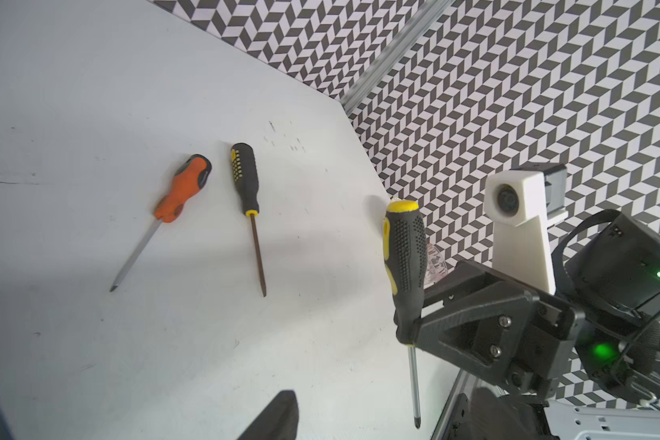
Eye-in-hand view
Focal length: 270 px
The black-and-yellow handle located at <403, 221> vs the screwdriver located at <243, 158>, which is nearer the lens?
the black-and-yellow handle
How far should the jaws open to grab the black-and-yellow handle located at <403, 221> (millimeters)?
23 mm
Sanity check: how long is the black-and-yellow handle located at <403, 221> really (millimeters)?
87 mm
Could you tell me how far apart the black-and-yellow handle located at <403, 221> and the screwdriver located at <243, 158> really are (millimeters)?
277 mm
